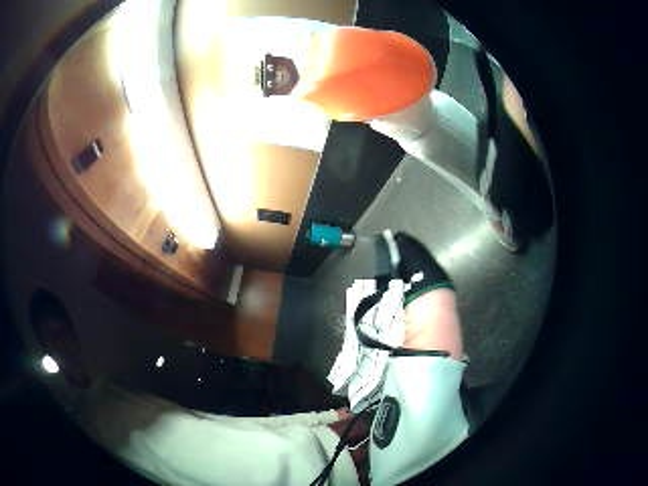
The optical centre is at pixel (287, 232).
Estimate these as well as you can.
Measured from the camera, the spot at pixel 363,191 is 441 millimeters away.
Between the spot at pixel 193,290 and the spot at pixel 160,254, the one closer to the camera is the spot at pixel 160,254.
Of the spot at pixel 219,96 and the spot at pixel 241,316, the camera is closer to the spot at pixel 219,96.
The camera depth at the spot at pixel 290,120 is 313 millimeters.
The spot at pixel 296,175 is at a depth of 445 millimeters.
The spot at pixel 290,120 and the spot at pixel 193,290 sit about 566 millimeters from each other.
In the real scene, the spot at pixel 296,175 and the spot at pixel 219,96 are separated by 293 millimeters, point to point.
